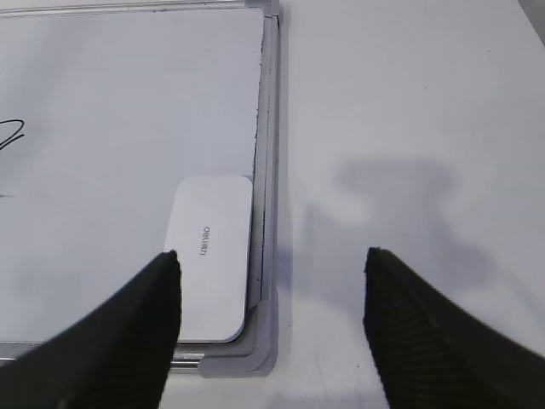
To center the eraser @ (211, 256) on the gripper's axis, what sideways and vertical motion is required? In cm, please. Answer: 4.0 centimeters to the left; 9.6 centimeters down
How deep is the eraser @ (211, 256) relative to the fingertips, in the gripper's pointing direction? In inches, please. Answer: 6.1 inches
